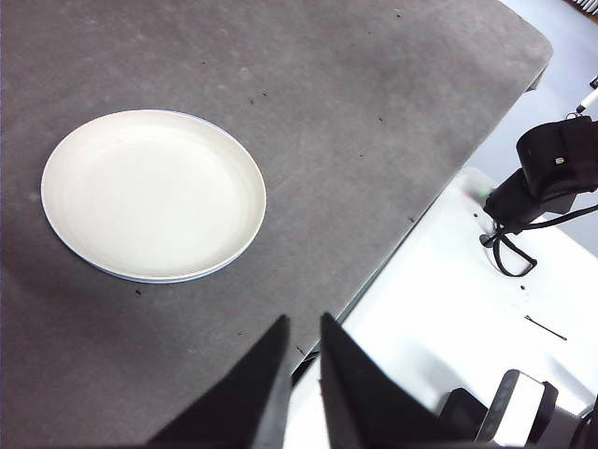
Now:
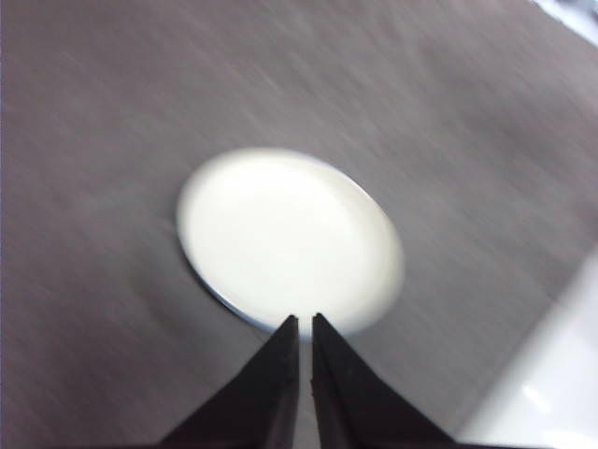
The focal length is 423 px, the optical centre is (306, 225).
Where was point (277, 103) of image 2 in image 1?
[146, 54]
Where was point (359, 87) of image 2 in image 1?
[233, 32]
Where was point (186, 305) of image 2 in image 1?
[61, 271]
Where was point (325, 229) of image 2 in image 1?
[201, 182]
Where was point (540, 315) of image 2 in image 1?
[402, 239]
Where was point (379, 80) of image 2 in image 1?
[254, 24]
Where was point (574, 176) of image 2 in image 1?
[439, 109]
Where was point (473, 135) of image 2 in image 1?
[347, 76]
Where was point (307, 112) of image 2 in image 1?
[179, 63]
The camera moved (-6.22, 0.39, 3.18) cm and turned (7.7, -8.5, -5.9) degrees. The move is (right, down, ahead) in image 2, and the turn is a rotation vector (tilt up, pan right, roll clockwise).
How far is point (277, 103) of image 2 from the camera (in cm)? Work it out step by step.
Same point in image 1: (146, 54)
Lens distortion: small
Corrected for the turn = (146, 54) rotated by (-7.7, 8.5, 5.9) degrees = (234, 111)
Shift in x = 234 - 277 = -43 px
Pixels from centre = 234 - 306 = -72 px
Depth = (focal length × move right - pixels from centre × move ahead) / shift = (423 × (-6.22) - (-72) × 3.18) / (-43) = (-2631.06 - (-228.96)) / (-43) = -2402.1 / (-43) = 55.9 cm
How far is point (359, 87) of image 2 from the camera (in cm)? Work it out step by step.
Same point in image 1: (233, 32)
Lens distortion: small
Corrected for the turn = (233, 32) rotated by (-7.7, 8.5, 5.9) degrees = (315, 96)
Shift in x = 315 - 359 = -44 px
Pixels from centre = 315 - 306 = 9 px
Depth = (focal length × move right - pixels from centre × move ahead) / shift = (423 × (-6.22) - 9 × 3.18) / (-44) = (-2631.06 - 28.62) / (-44) = -2659.68 / (-44) = 60.4 cm
